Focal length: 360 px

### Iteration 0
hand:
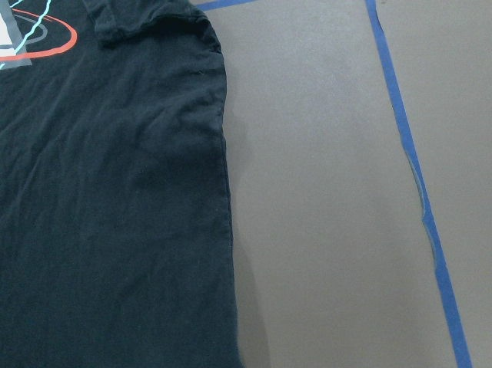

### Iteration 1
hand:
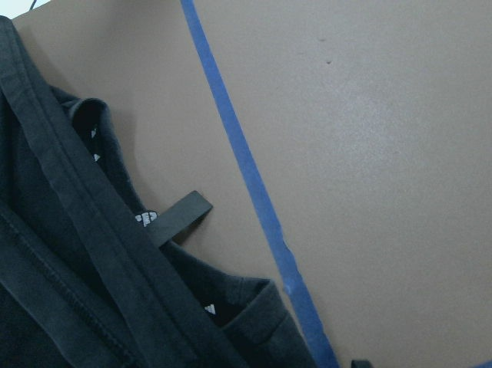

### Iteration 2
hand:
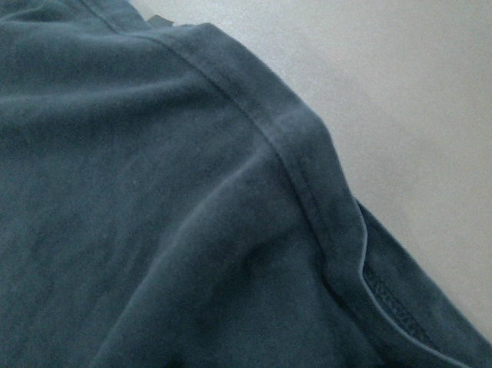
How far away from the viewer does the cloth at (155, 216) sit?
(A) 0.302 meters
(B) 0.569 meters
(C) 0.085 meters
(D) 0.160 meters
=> D
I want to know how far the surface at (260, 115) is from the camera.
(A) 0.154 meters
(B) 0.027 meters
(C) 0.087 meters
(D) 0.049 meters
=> A
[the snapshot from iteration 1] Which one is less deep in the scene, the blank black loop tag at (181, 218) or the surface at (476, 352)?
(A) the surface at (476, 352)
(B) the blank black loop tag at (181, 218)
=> A
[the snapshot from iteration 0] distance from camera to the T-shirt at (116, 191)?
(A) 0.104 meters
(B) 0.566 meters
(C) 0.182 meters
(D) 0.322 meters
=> D
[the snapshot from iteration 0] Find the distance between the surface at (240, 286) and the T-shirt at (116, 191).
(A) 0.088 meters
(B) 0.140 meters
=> B
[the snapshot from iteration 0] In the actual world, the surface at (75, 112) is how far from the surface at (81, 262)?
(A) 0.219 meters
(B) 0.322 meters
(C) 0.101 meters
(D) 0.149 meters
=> D
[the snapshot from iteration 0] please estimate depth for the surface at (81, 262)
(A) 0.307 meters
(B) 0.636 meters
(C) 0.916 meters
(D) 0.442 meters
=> A
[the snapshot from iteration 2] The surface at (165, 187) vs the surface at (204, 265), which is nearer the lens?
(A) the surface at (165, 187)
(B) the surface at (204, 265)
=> B
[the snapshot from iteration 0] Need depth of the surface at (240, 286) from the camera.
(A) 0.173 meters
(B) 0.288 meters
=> B
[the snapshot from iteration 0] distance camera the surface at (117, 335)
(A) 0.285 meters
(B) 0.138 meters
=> A
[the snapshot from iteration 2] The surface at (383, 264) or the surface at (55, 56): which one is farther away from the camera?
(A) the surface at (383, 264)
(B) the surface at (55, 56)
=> B
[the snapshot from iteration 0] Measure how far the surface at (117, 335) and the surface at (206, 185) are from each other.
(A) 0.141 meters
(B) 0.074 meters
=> A
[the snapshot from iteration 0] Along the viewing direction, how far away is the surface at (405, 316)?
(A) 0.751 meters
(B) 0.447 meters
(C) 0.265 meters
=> C
